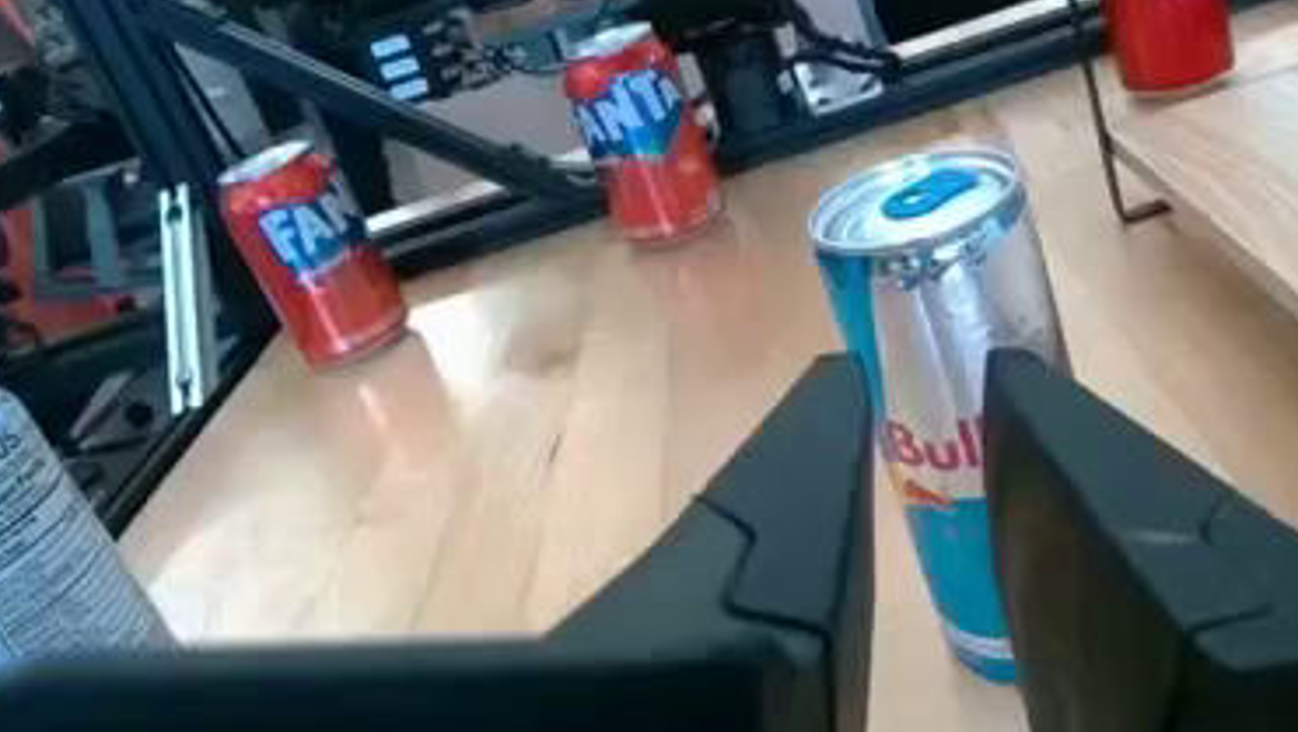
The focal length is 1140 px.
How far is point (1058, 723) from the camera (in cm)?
8.1
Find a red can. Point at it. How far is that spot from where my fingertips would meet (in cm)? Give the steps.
Where the fingertips would meet: at (924, 424), depth ≈ 10.9 cm
Red can: at (285, 201), depth ≈ 61.8 cm
Ahead = object depth − fingertip depth = 61.8 − 10.9 = 50.9 cm
Right of the fingertips ≈ -29.8 cm
Down from the fingertips ≈ -3.4 cm
Straight-line distance = √(ahead² + right² + down²) = √(50.9² + (-29.8)² + (-3.4)²) = 59.1 cm
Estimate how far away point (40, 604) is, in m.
0.275
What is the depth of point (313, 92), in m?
0.727
